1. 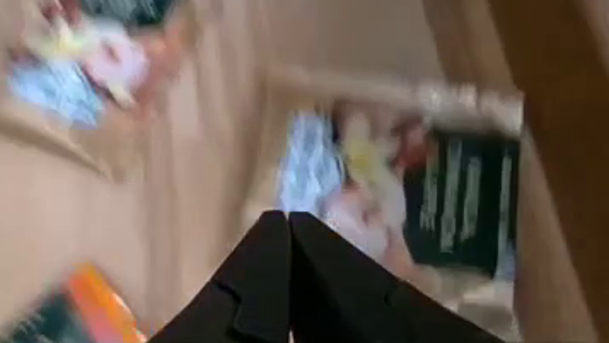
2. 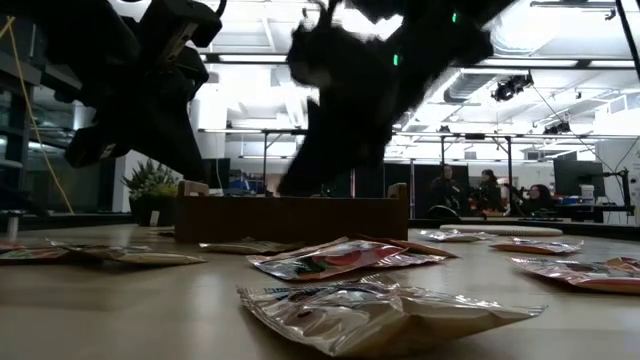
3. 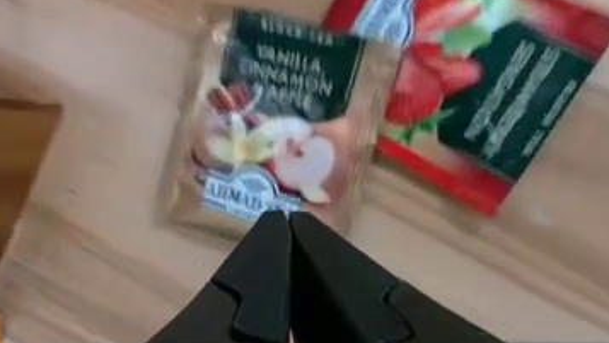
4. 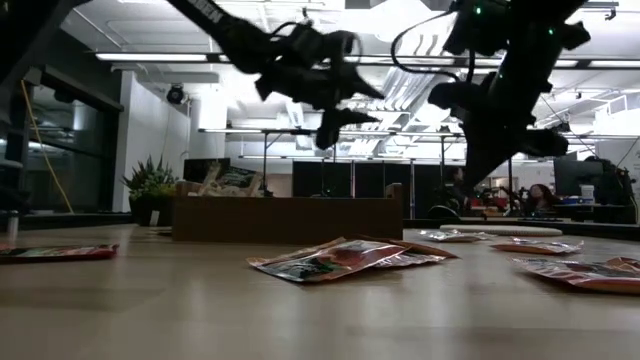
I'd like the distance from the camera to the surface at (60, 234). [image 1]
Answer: 16.3 cm
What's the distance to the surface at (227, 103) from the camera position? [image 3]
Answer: 17.9 cm
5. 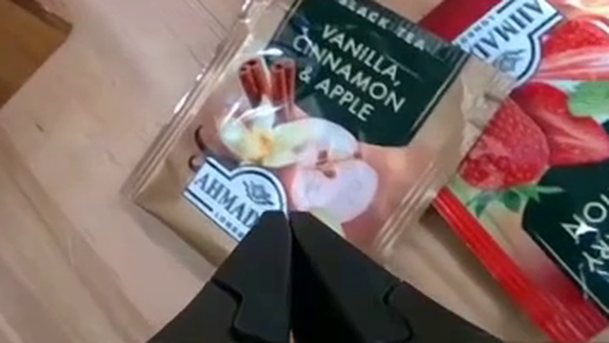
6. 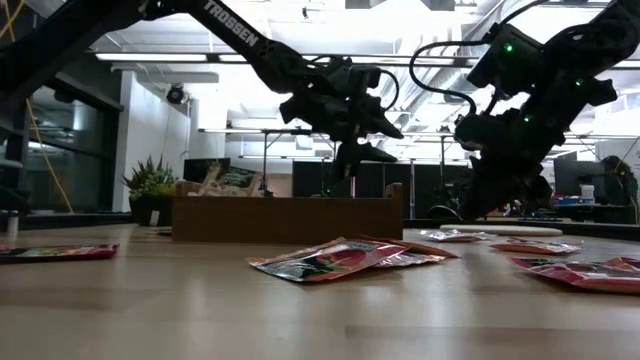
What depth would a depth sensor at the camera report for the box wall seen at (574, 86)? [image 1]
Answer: 14.3 cm
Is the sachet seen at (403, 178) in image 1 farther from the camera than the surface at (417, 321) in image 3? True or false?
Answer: True
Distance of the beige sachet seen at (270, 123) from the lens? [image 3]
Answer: 17.5 cm
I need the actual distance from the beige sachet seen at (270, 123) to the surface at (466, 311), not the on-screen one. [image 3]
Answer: 8.2 cm
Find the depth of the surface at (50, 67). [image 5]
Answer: 15.7 cm
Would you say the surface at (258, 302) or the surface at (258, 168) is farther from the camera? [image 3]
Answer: The surface at (258, 168)
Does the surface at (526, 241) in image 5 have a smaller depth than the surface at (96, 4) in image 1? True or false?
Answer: True
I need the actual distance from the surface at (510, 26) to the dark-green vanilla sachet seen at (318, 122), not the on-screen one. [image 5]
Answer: 4.9 cm
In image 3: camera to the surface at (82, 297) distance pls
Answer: 19.8 cm
